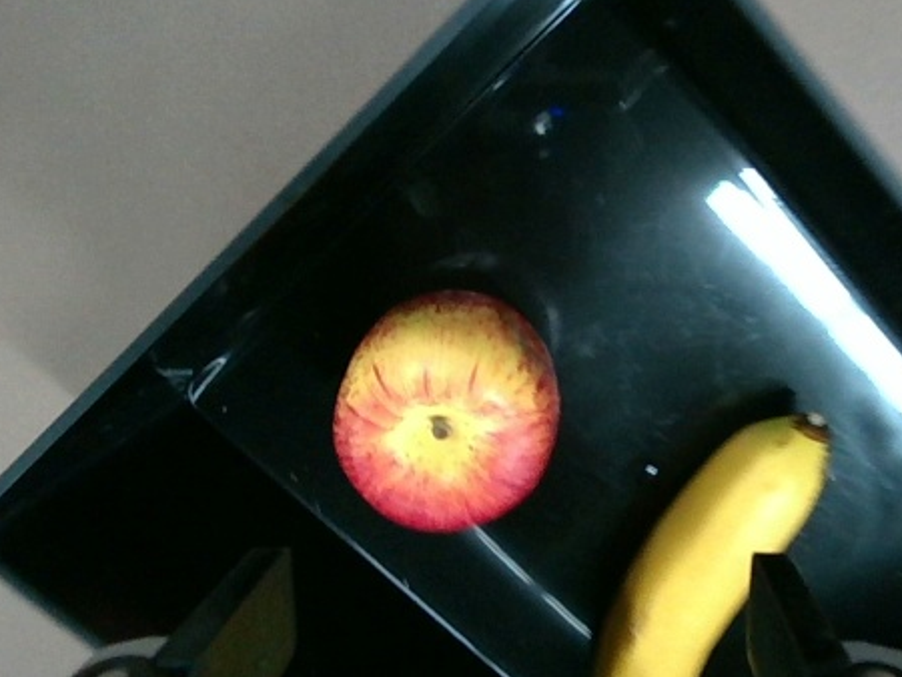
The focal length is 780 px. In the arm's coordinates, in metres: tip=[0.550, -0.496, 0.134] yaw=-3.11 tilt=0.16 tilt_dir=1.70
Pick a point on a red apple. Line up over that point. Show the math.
Red apple: at (449, 409)
Spot straight below the gripper: (530, 463)
Error right in the image ≈ -0.021 m
Error up in the image ≈ 0.018 m
Image right, in the arm's axes = (cos(yaw), sin(yaw)) = (cos(-3.11), sin(-3.11)) = (-1.000, -0.032)
Image up, in the arm's axes = (-sin(yaw), cos(yaw)) = (0.032, -1.000)
Move = error right × image right + error up × image up = -0.021 × (-1.000, -0.032) + 0.018 × (0.032, -1.000) = (0.022, -0.017) m
New position = tip + move = (0.550, -0.496) + (0.022, -0.017) = (0.572, -0.513) m
Length of the move = √(0.022² + (-0.017)²) = 0.028 m
Already lined up (within 0.02 m)? 0.028 ≥ 0.02, so no
